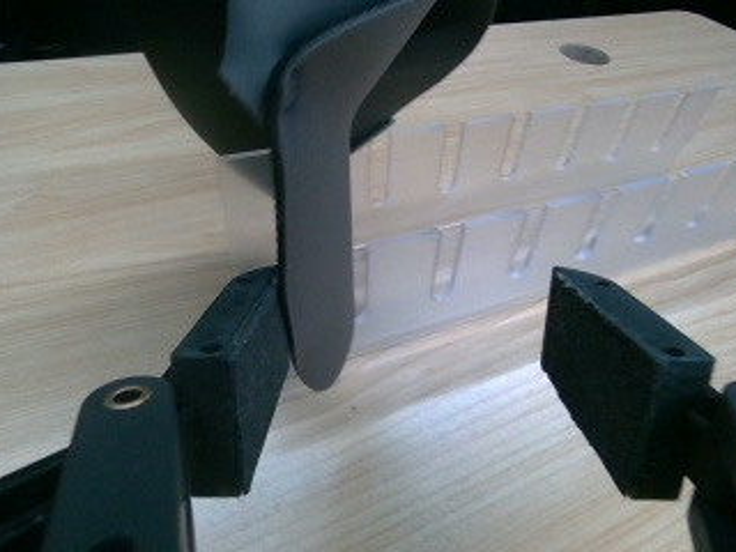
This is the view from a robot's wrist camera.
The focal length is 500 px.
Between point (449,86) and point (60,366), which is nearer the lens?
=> point (60,366)
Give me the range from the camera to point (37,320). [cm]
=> 21.6cm
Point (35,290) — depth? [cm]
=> 22.7cm
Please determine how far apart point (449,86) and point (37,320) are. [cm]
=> 33.5cm
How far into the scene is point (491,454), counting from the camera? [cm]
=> 19.2cm
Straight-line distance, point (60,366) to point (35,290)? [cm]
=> 4.8cm
